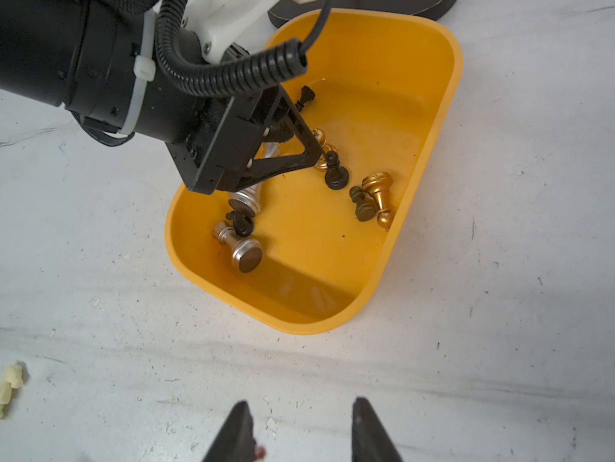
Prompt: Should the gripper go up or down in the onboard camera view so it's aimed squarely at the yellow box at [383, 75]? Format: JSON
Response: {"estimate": "up"}

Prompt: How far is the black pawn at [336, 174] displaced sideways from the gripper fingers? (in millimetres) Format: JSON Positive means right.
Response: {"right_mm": 30}

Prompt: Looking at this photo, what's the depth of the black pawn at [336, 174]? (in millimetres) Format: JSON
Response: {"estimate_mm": 290}

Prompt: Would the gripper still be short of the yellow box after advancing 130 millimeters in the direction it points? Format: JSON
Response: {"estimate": true}

